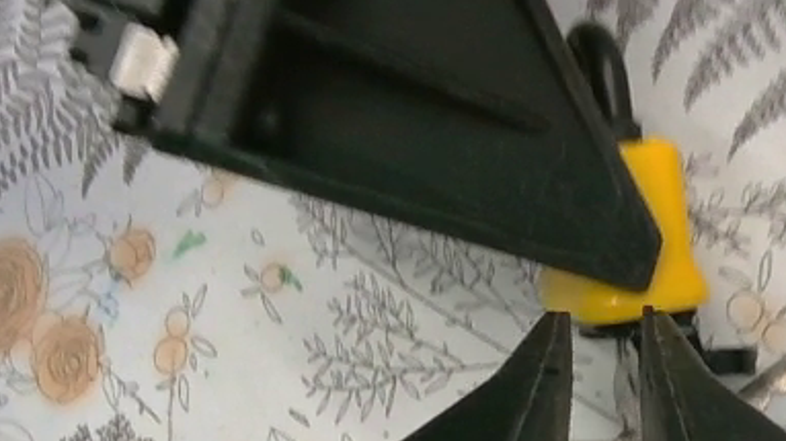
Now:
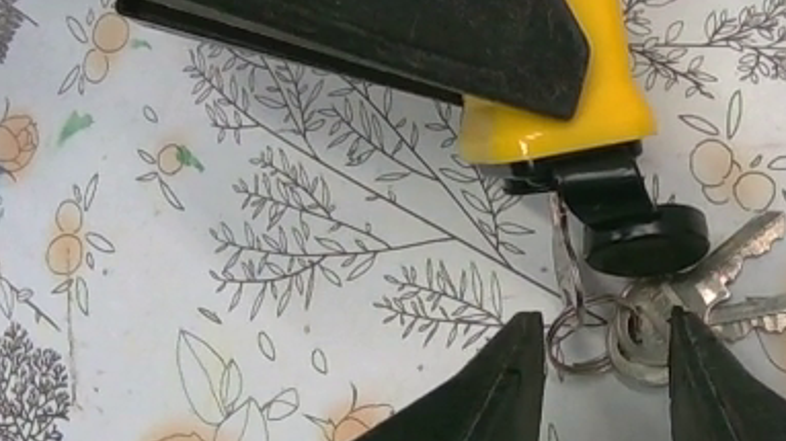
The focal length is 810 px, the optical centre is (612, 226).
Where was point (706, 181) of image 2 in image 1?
[740, 327]
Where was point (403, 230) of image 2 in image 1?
[476, 352]
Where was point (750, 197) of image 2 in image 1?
[776, 343]
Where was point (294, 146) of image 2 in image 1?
[384, 273]
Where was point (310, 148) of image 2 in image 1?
[399, 276]
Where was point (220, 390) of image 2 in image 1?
out of view
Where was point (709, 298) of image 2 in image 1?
hidden
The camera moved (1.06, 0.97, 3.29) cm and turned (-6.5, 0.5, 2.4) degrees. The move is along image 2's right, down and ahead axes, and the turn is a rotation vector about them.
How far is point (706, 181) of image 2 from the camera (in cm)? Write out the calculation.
In image 1: (740, 327)
Lens distortion: small
With the camera's turn undone = (740, 327) rotated by (6.5, -0.5, -2.4) degrees = (734, 229)
Shift in y = 229 - 181 = 48 px
Pixels from centre = 229 - 226 = 3 px
Depth = (focal length * move down - pixels from centre * move ahead) / shift = (810 * 0.97 - 3 * 3.29) / 48 = (785.7 - 9.87) / 48 = 775.83 / 48 = 16.2 cm
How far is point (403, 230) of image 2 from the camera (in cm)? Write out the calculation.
In image 1: (476, 352)
Lens distortion: small
With the camera's turn undone = (476, 352) rotated by (6.5, -0.5, -2.4) degrees = (474, 265)
Shift in x = 474 - 403 = 71 px
Pixels from centre = 474 - 612 = -138 px
Depth = (focal length * move right - pixels from centre * move ahead) / shift = (810 * 1.06 - (-138) * 3.29) / 71 = (858.6 - (-454.02)) / 71 = 1312.62 / 71 = 18.5 cm
